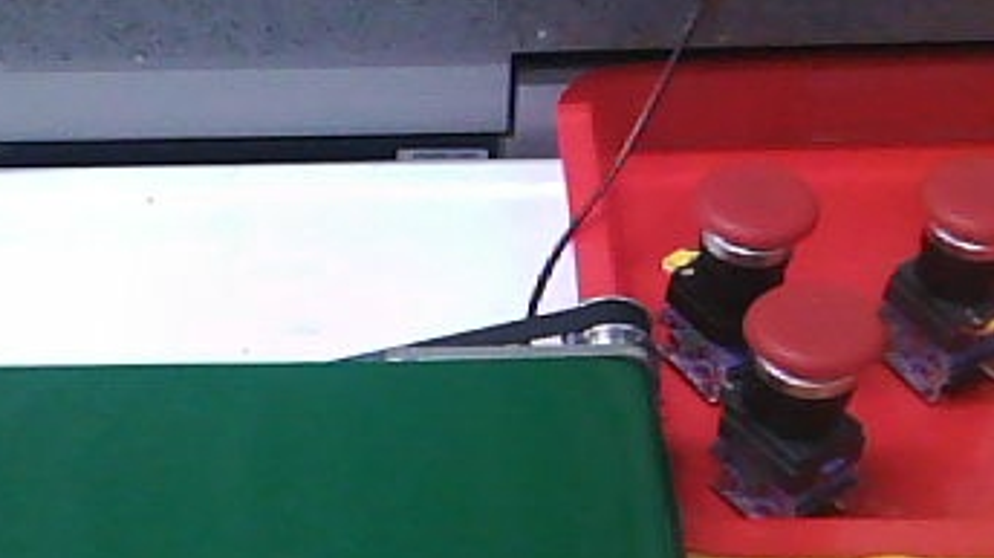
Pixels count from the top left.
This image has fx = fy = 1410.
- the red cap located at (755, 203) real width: 3.6 cm
